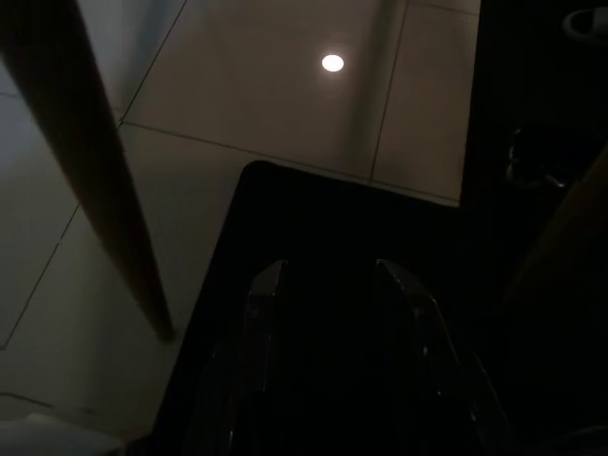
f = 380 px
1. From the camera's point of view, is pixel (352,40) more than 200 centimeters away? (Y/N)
N
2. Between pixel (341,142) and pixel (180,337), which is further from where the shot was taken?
pixel (341,142)
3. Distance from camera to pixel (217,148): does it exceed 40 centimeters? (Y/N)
Y
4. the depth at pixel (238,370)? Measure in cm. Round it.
around 7 centimeters
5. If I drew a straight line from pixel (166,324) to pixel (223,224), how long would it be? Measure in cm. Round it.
around 24 centimeters
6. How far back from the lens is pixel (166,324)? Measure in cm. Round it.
around 63 centimeters
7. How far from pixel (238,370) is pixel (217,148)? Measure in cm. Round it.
around 85 centimeters
